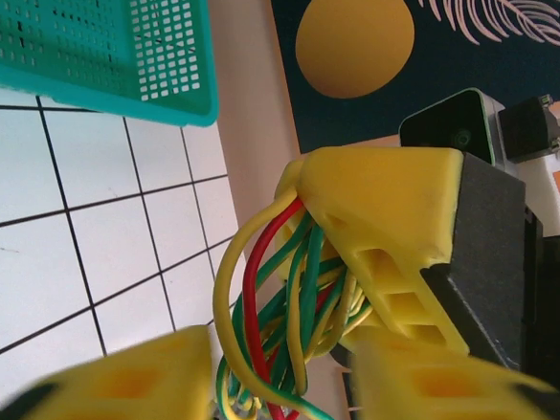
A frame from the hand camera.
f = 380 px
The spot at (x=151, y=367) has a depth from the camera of 7.2 centimetres.
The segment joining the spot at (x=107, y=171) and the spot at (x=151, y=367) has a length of 39.0 centimetres.
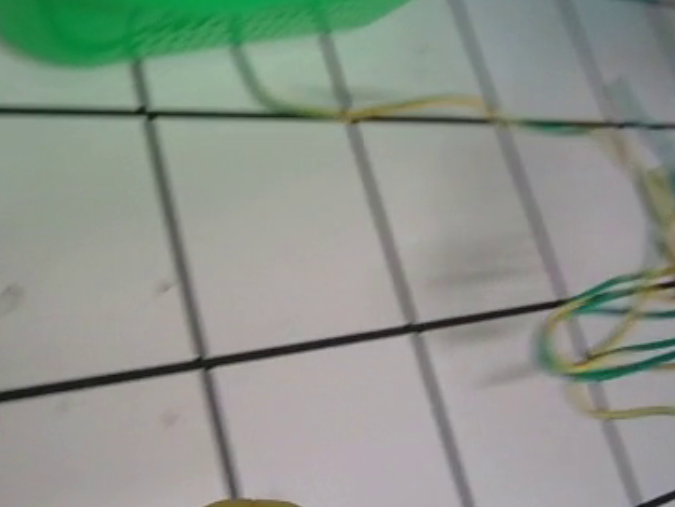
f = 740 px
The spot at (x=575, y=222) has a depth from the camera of 40.6 centimetres.
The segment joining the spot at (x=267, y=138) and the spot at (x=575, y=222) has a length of 18.4 centimetres.
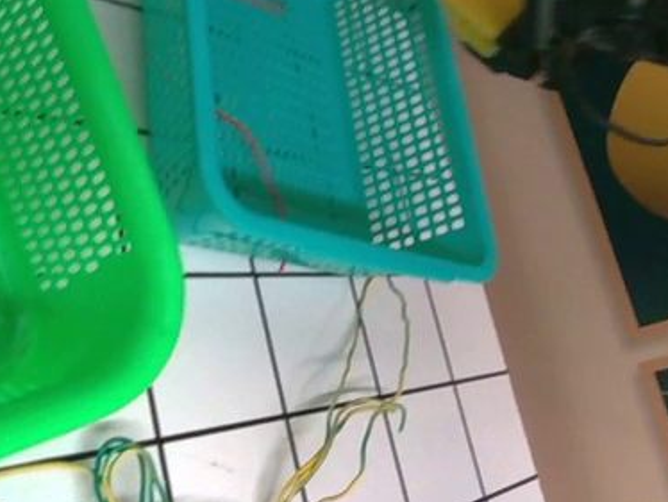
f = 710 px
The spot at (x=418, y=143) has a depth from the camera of 57.8 centimetres.
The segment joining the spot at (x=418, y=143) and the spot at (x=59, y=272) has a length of 32.1 centimetres.
